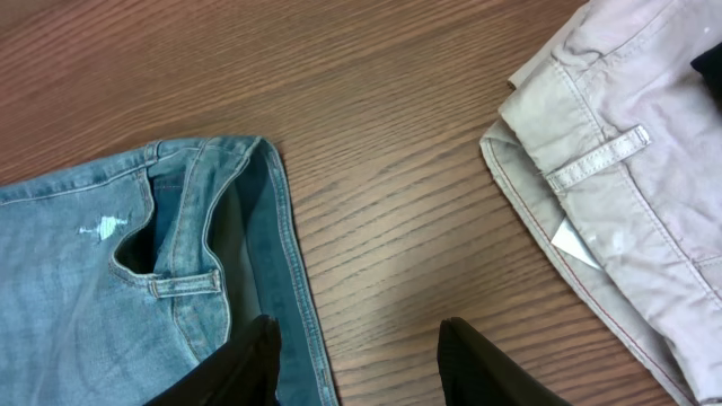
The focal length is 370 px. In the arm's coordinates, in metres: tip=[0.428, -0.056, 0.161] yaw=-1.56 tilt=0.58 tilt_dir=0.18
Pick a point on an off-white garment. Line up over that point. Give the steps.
Off-white garment: at (602, 144)
Going straight down, the gripper lands at: (384, 284)
Gap right in the picture ≈ 0.124 m
Gap up in the picture ≈ 0.082 m
Picture right, in the arm's axes = (cos(yaw), sin(yaw)) = (cos(-1.56), sin(-1.56)) = (0.011, -1.000)
Picture up, in the arm's axes = (-sin(yaw), cos(yaw)) = (1.000, 0.011)
Move = gap right · picture right + gap up · picture up = 0.124 · (0.011, -1.000) + 0.082 · (1.000, 0.011) = (0.083, -0.123) m
Goal = tip + move = (0.428, -0.056) + (0.083, -0.123) = (0.511, -0.179) m
Length of the move = √(0.083² + (-0.123)²) = 0.148 m
Lined up before the move (within 0.02 m)? 0.148 ≥ 0.02, so no
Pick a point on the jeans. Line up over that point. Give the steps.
Jeans: at (176, 265)
Going straight down, the gripper lands at: (384, 284)
Gap right in the picture ≈ -0.140 m
Gap up in the picture ≈ 0.013 m
Picture right, in the arm's axes = (cos(yaw), sin(yaw)) = (cos(-1.56), sin(-1.56)) = (0.011, -1.000)
Picture up, in the arm's axes = (-sin(yaw), cos(yaw)) = (1.000, 0.011)
Move = gap right · picture right + gap up · picture up = -0.140 · (0.011, -1.000) + 0.013 · (1.000, 0.011) = (0.011, 0.140) m
Goal = tip + move = (0.428, -0.056) + (0.011, 0.140) = (0.439, 0.084) m
Length of the move = √(0.011² + 0.140²) = 0.140 m
Lined up before the move (within 0.02 m)? 0.140 ≥ 0.02, so no
